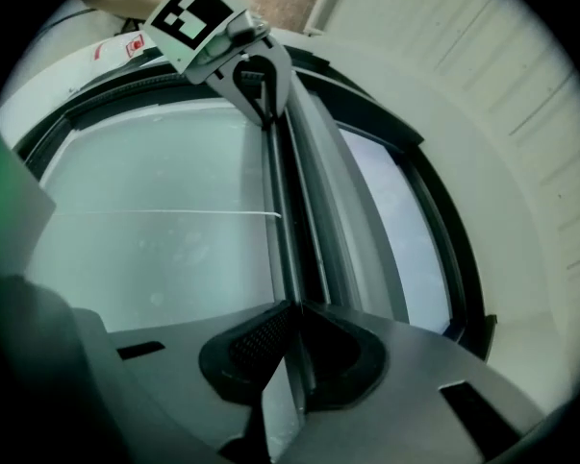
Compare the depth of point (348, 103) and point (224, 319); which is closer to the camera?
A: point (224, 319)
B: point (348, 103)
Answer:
A
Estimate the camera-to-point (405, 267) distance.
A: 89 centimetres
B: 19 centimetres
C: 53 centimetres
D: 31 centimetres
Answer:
D
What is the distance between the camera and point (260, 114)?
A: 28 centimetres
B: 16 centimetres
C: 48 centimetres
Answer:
B
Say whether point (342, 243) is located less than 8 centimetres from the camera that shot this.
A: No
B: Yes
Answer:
A
